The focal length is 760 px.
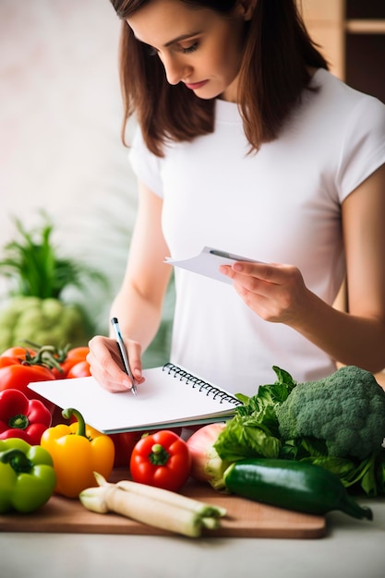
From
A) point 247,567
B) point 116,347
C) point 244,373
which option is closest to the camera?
point 247,567

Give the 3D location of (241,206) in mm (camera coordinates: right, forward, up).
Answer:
(118, 1842, 199)

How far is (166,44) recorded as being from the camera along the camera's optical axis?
1.54 meters

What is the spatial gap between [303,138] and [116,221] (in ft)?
6.52

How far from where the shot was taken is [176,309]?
2027 mm

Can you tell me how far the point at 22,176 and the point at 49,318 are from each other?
1.13 metres

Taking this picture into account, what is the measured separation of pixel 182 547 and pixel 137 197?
108 inches

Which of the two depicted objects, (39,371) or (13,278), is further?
(13,278)

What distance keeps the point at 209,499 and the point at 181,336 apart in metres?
0.82

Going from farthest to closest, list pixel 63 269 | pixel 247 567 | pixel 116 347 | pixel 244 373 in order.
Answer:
1. pixel 63 269
2. pixel 244 373
3. pixel 116 347
4. pixel 247 567

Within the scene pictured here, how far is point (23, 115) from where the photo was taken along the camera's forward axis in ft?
13.3

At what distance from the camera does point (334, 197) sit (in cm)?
176

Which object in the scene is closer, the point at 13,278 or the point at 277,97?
the point at 277,97

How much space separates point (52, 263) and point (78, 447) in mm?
2262

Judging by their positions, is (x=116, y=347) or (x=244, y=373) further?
(x=244, y=373)

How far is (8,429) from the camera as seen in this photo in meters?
1.35

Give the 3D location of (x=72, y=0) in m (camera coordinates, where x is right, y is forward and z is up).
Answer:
(-0.63, 3.98, 1.50)

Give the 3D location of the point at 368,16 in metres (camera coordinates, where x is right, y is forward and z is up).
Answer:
(0.77, 3.34, 1.19)

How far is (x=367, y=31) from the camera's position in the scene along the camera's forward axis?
10.8 ft

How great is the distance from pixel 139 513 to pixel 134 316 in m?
0.93

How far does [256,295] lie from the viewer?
1479mm

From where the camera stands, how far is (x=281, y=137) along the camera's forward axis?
1.79 m

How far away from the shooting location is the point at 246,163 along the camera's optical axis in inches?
72.7
